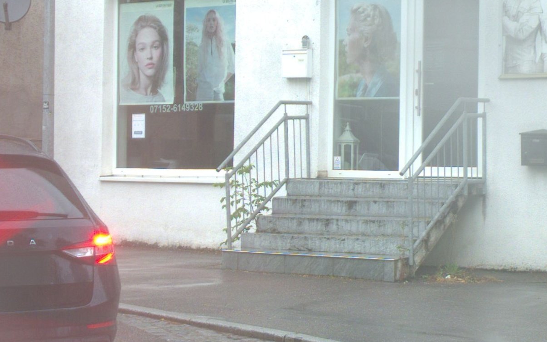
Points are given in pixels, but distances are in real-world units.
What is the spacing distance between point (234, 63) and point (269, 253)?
11.7 ft

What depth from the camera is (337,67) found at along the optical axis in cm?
1771

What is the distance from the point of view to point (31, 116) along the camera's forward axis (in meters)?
23.4

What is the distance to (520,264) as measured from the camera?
16.1 meters

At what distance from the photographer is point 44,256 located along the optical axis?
8.32 m

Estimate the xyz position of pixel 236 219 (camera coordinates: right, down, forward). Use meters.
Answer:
(-0.43, 0.58, 18.47)

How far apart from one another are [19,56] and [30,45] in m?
0.25

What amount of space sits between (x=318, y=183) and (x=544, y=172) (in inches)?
100

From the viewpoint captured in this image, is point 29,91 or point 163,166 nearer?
point 163,166

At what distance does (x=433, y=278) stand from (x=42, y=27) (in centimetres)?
1011

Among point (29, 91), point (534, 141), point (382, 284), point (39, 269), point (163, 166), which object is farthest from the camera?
point (29, 91)

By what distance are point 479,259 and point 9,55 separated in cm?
925

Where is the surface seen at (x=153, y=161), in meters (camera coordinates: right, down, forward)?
(-1.64, -0.13, 21.34)

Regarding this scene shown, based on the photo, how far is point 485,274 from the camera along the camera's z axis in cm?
1556

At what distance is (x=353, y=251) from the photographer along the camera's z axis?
51.6 ft

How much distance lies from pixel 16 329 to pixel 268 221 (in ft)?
31.0

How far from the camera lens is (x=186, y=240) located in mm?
18931

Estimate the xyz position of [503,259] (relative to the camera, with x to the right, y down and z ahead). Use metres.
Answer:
(2.42, 0.92, 16.30)

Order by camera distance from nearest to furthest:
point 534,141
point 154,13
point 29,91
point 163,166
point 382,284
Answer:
1. point 382,284
2. point 534,141
3. point 154,13
4. point 163,166
5. point 29,91

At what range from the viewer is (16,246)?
820cm

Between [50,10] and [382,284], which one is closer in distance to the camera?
[382,284]

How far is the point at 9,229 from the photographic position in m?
8.23

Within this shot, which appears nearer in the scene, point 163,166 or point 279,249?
point 279,249
